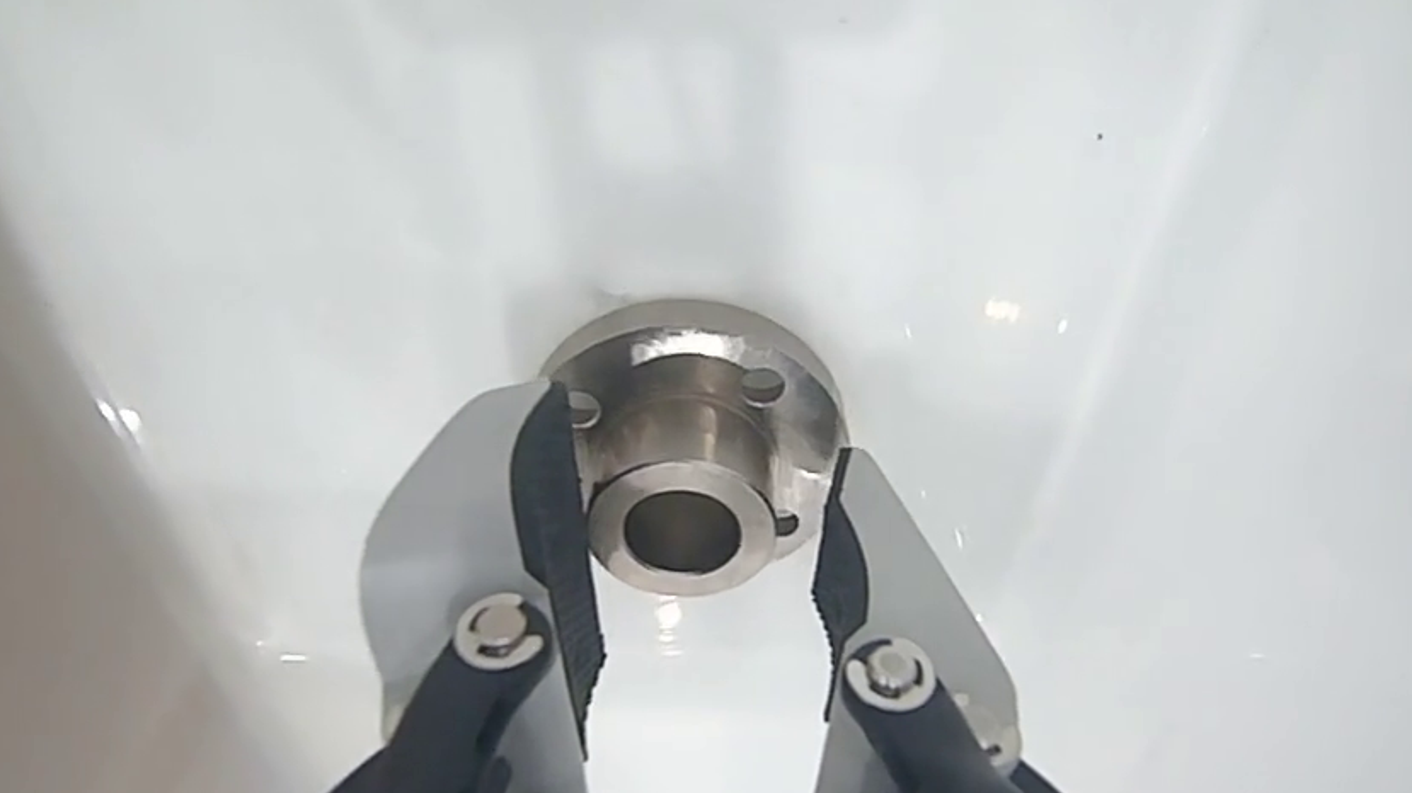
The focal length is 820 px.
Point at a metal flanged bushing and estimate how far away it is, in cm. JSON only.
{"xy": [706, 416], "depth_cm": 12.4}
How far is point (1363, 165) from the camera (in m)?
0.111
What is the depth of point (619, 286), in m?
0.125
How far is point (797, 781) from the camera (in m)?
0.219
